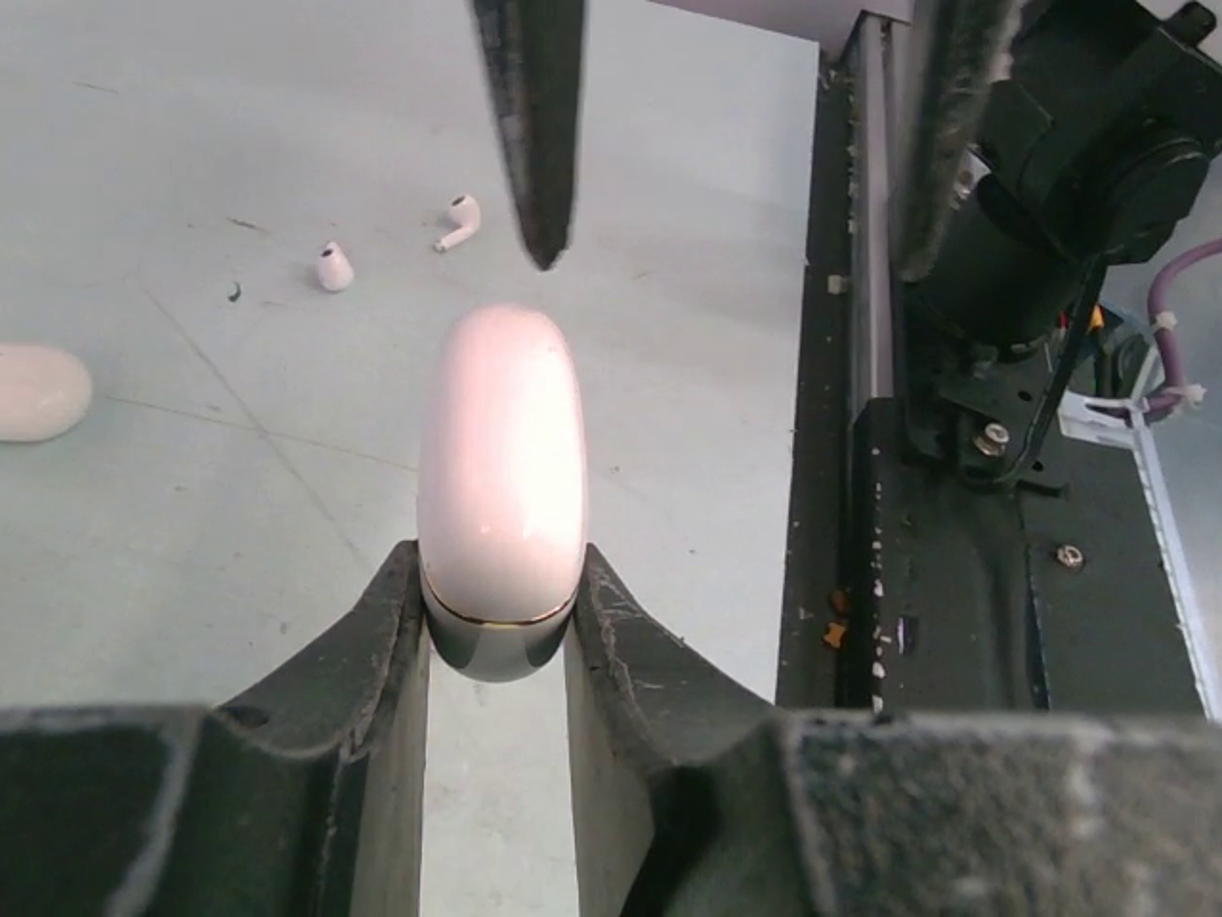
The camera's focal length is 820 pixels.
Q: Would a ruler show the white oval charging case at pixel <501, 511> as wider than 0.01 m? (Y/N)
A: Y.
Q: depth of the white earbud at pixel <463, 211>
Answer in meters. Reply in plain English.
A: The white earbud at pixel <463, 211> is at a depth of 0.396 m.
